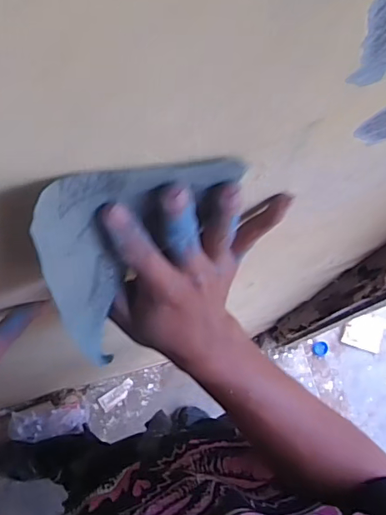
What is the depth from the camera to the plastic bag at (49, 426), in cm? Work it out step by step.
Opposite edges: (8, 428), (88, 420)
Real size across the view ≈ 20.1 cm
Size in pixels = √((88 − 8)² + (428 − 420)²) = 80 px
Focal length ≈ 510 px
Distance = focal length × real size / size in pixels = 510 × 20.1 / 80 = 128.1 cm
